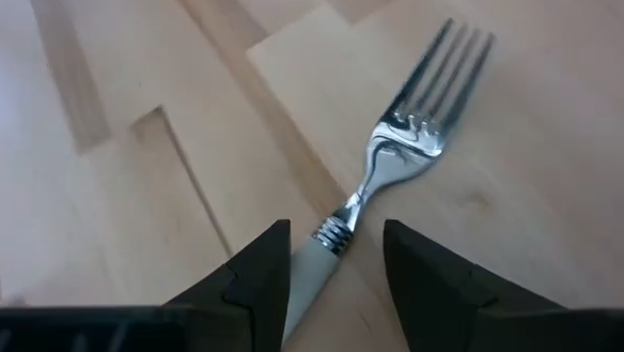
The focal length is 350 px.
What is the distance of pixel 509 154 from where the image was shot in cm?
10.9

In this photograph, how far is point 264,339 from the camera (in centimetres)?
6.8

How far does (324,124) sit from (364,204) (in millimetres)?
34

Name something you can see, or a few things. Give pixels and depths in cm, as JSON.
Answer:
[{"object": "white handle", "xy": [310, 273], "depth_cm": 10.5}, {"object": "white-handled fork", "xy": [411, 139], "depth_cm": 11.5}]

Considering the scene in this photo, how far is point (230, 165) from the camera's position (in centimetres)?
12.7

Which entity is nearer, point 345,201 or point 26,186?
point 345,201

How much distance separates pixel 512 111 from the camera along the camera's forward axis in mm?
114

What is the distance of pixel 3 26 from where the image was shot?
0.607 feet

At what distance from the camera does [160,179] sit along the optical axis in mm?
131

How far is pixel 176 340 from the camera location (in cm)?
3.5

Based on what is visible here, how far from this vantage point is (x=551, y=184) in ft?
0.339

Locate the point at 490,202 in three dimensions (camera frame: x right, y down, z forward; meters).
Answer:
(0.054, 0.008, 0.105)

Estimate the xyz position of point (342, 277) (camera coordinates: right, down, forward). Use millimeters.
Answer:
(9, 31, 105)

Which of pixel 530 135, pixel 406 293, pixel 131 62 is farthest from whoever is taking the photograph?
pixel 131 62

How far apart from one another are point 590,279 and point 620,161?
0.037m

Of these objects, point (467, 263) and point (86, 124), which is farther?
point (86, 124)

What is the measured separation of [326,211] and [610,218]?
0.081 meters

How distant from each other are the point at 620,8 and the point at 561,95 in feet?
0.135
